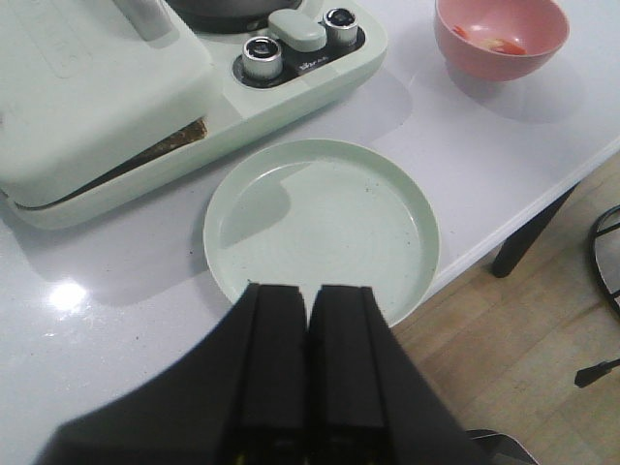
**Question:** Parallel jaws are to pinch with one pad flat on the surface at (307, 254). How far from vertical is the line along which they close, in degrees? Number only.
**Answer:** 1

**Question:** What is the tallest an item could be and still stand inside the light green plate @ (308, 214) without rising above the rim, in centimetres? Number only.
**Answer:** 1.6

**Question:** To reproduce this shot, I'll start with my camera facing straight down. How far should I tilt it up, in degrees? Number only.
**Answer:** 31

